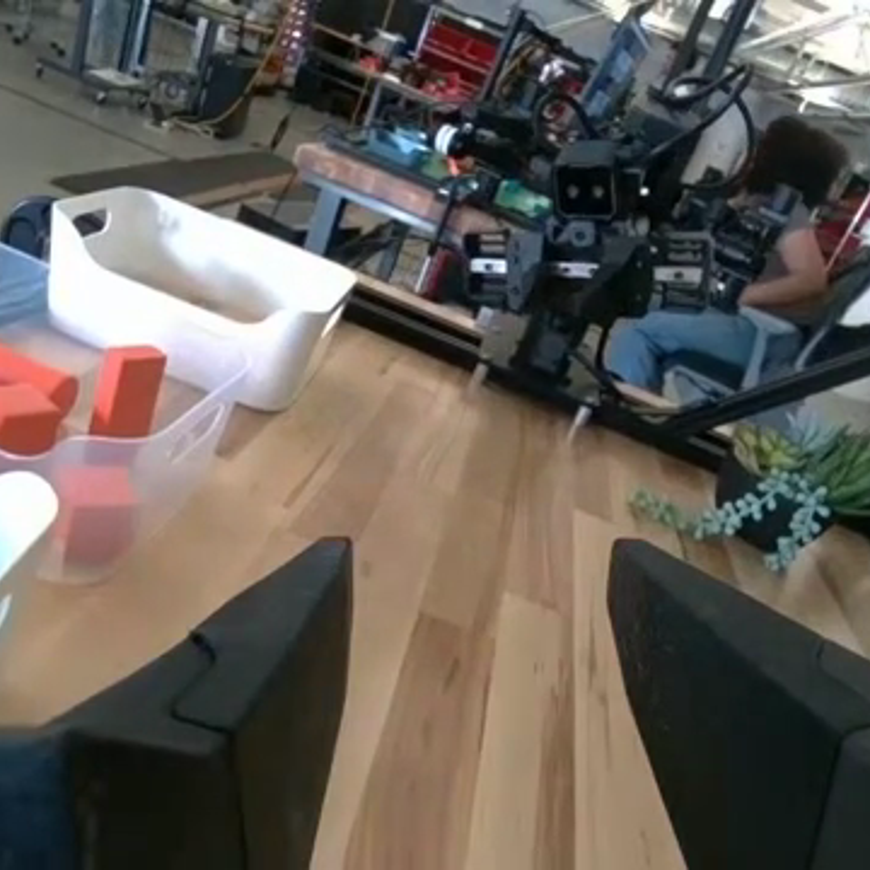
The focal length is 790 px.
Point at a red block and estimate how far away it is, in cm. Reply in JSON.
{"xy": [131, 375], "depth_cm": 40.4}
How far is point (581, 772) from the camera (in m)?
0.351
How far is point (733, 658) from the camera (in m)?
0.075
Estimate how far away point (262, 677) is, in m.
0.066
